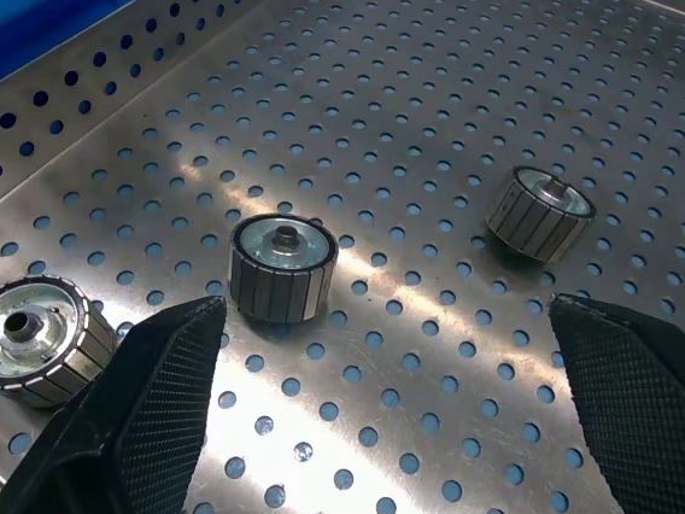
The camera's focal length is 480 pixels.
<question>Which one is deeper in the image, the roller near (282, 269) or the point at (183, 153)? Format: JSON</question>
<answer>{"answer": "point at (183, 153)"}</answer>
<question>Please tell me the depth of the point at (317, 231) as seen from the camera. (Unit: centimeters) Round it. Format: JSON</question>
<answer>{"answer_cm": 18}</answer>
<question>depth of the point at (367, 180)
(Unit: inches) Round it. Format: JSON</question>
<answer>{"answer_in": 9}</answer>
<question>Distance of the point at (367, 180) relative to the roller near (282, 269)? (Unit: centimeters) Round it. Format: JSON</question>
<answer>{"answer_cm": 9}</answer>
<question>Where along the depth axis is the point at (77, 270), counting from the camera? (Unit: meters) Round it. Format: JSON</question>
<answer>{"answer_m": 0.19}</answer>
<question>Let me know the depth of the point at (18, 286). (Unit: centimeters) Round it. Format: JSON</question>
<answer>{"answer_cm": 15}</answer>
